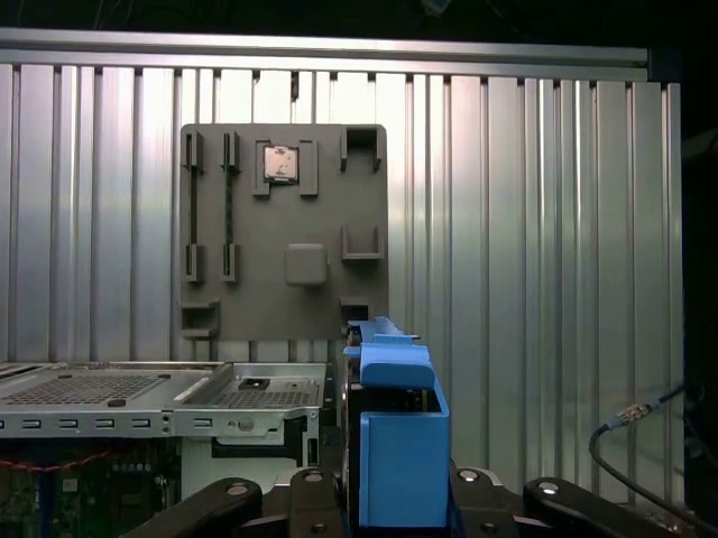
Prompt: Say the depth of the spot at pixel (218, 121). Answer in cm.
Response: 45.5cm

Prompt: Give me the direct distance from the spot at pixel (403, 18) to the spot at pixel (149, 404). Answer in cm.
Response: 136.9cm

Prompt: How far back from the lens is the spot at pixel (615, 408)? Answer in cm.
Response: 47.2cm

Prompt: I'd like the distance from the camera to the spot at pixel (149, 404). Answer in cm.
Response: 28.8cm

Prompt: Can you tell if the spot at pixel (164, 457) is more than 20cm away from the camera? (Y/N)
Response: Y

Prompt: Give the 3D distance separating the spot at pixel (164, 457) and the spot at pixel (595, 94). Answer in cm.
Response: 58.7cm

